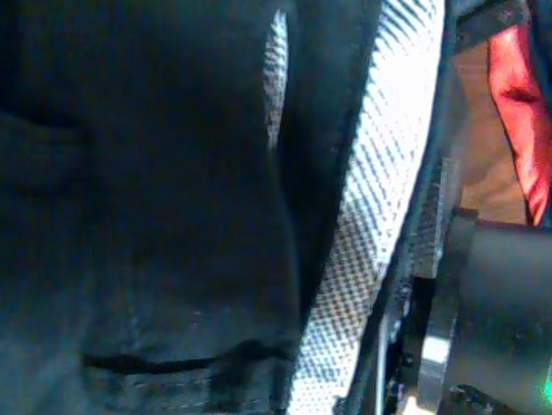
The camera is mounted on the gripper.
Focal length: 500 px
depth margin point column 492, row 228 over point column 330, row 333 - 2.7 centimetres.
depth margin point column 507, row 175 over point column 538, row 290 - 24.9 centimetres.
point column 464, row 319–point column 354, row 358 distance - 3.3 centimetres.
distance from point column 330, row 333 to point column 538, row 290 - 5.3 centimetres.
depth reading for point column 313, row 304 - 11.4 centimetres.
depth at point column 354, row 358 - 11.5 centimetres.
point column 464, row 319 depth estimate - 12.9 centimetres.
d(point column 313, row 304, point column 507, row 175) - 30.7 centimetres.
